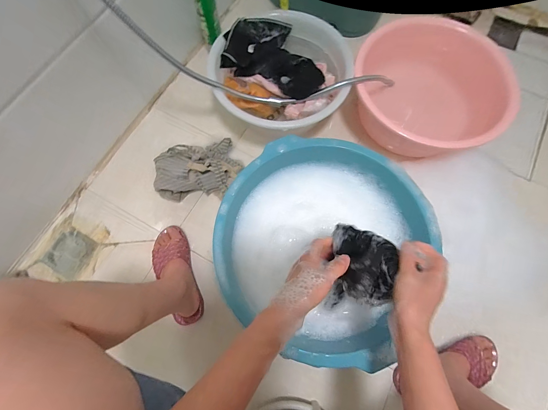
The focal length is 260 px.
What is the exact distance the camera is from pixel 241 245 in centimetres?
49.9

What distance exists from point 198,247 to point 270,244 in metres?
0.223

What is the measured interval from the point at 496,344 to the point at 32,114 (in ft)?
3.541

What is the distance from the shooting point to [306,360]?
1.317ft

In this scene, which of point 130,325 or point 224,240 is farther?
point 224,240

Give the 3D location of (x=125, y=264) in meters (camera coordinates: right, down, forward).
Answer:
(-0.365, 0.146, 0.632)

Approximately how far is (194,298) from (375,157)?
47.9cm

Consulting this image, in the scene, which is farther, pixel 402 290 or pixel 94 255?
pixel 94 255

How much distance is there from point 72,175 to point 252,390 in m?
0.677

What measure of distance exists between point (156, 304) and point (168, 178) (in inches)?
11.93

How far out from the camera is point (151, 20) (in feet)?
2.095

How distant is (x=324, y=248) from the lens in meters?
0.361

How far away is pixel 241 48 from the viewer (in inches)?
24.58

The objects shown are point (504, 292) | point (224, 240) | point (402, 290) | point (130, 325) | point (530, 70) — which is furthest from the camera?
point (530, 70)

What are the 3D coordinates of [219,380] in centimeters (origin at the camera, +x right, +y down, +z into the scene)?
(-5.4, 17.6, 25.9)

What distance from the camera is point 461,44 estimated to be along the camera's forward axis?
1.963 feet

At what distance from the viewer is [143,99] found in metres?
0.720

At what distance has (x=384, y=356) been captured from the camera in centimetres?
39.2

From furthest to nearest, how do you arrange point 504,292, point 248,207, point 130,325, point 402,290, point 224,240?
point 504,292, point 248,207, point 224,240, point 130,325, point 402,290

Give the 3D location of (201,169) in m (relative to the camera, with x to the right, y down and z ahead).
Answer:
(-0.175, -0.087, 0.627)

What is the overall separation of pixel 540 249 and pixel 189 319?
2.685 feet

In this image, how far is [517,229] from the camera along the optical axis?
1.968 feet

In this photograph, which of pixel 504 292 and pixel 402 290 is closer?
pixel 402 290
